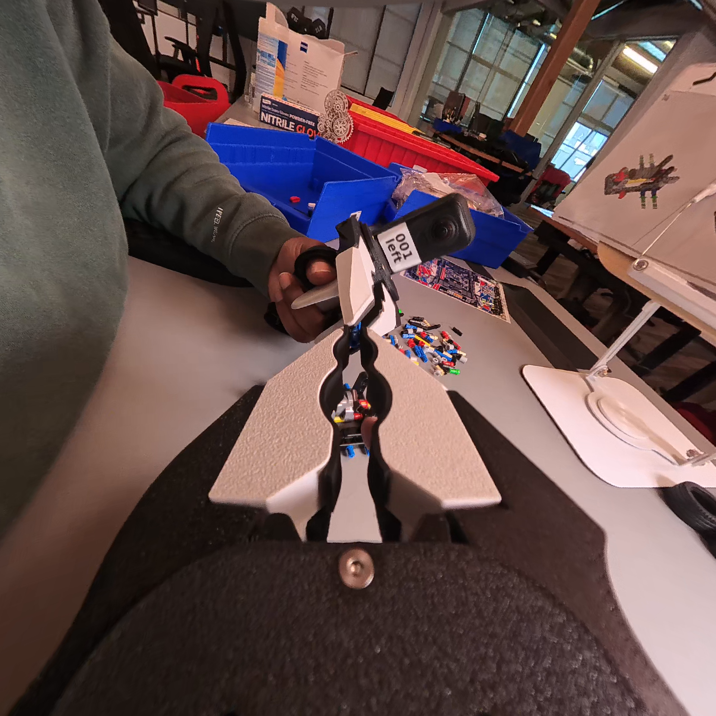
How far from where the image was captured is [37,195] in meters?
0.18

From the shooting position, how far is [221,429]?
80 millimetres

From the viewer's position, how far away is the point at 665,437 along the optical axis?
0.39 meters

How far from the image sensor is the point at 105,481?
0.18 metres

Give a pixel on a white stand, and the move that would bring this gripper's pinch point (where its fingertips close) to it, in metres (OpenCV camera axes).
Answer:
(619, 426), offset (0.316, 0.097, 0.210)

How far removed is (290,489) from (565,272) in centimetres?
409.8

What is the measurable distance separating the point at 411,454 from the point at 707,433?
2092 mm

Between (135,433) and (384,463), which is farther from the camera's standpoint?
(135,433)

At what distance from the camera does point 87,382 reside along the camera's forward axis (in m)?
0.20

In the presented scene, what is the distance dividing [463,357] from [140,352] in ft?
1.10

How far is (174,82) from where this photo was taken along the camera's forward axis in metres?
0.98

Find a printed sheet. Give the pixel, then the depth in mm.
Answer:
[457, 282], 562 mm

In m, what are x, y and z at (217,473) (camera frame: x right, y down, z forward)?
(-0.032, 0.026, 0.069)

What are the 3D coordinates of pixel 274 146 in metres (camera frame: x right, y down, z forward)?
(-0.153, -0.389, 0.552)

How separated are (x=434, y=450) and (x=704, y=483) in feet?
1.58

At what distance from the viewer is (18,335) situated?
0.15 metres

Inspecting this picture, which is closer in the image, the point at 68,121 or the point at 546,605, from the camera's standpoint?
the point at 546,605

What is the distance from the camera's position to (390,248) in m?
0.28

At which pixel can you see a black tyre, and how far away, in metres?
[693, 507], 0.288 metres

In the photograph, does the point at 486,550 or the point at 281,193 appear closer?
the point at 486,550
